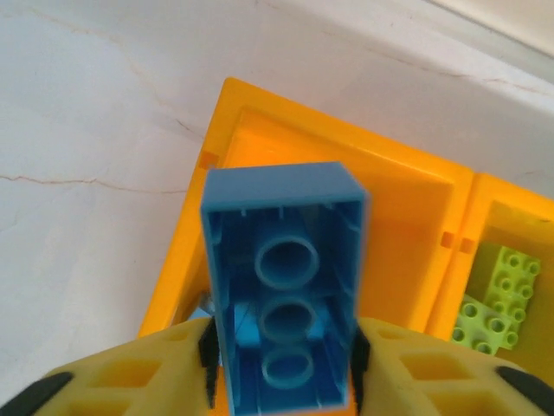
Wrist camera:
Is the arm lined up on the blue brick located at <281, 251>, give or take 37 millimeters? yes
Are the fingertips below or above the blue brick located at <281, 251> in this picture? below
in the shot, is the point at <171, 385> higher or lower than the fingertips lower
